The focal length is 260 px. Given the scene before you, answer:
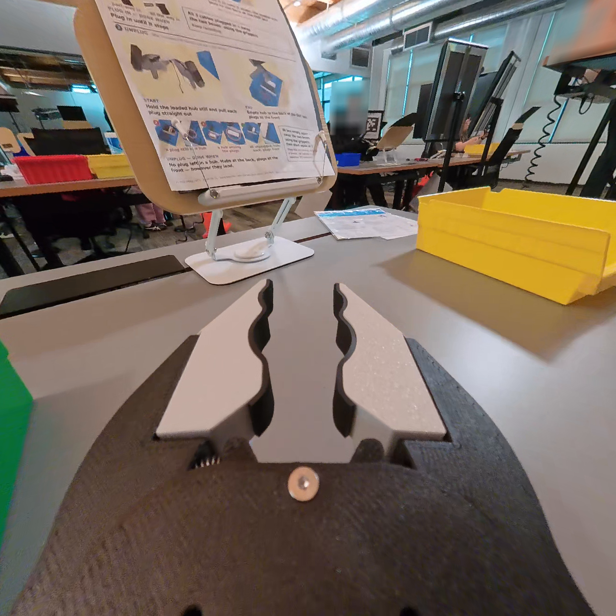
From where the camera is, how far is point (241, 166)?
1.188 ft

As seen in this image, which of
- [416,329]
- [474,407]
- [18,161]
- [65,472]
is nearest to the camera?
[474,407]

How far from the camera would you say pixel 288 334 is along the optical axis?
315mm

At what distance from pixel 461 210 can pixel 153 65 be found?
1.532 ft

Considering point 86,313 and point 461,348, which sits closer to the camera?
point 461,348

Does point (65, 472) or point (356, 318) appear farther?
point (65, 472)

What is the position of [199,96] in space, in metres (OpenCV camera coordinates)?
(-0.141, -0.276, 0.337)

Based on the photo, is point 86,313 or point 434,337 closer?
point 434,337

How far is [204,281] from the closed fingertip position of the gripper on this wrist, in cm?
33.5

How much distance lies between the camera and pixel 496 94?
1245mm

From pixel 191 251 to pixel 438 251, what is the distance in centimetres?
50.8

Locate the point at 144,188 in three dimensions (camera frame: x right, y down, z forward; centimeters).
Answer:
(-19.5, -14.2, 30.8)

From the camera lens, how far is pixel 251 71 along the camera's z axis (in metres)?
0.381

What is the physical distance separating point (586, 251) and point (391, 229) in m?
0.403

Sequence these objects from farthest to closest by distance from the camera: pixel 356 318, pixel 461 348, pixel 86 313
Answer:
1. pixel 86 313
2. pixel 461 348
3. pixel 356 318

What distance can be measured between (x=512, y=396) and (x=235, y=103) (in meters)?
0.484

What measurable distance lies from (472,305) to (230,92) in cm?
45.1

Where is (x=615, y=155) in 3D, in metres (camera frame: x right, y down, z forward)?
(1.379, -0.686, 1.160)

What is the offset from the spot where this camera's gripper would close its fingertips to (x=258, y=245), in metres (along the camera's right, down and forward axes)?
(-0.106, -0.120, 0.404)

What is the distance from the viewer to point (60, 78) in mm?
4799

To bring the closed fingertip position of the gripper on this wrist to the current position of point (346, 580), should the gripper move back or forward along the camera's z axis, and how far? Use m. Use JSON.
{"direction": "back", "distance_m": 0.113}

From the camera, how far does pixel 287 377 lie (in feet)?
0.839

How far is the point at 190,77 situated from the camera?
1.090 ft

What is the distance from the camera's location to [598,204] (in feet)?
1.378

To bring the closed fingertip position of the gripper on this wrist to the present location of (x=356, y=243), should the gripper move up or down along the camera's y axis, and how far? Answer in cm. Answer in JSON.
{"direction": "up", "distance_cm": 13.4}

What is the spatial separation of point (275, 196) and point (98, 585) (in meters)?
0.428

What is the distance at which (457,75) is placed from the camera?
1038 millimetres
